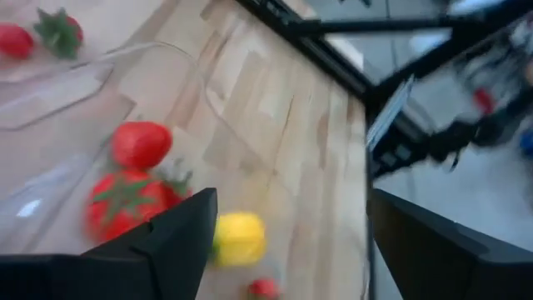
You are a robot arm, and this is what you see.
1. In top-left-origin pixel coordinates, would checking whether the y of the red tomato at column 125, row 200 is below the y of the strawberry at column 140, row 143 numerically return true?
No
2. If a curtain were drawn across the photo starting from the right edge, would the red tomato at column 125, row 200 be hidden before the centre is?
No
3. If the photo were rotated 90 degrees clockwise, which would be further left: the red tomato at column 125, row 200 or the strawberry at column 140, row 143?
The red tomato
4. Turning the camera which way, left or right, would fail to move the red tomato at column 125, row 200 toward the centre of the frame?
Right
